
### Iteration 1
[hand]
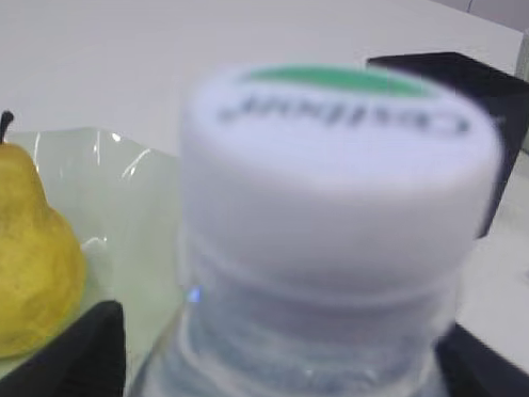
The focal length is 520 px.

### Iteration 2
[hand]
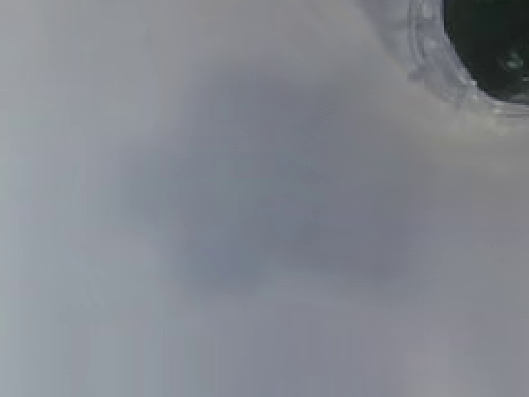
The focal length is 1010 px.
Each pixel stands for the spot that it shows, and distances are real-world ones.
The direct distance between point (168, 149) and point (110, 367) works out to 0.07 m.
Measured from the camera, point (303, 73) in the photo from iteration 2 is 0.32 m away.
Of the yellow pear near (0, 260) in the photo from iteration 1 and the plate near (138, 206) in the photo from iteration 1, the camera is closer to the yellow pear.
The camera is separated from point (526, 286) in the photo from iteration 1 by 0.32 m.
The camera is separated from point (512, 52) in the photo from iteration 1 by 0.77 m.
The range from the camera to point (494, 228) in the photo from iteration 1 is 0.37 m.
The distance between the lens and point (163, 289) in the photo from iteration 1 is 0.27 m.
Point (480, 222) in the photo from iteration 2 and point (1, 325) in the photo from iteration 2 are 0.15 m apart.
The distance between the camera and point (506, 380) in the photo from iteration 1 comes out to 0.09 m.
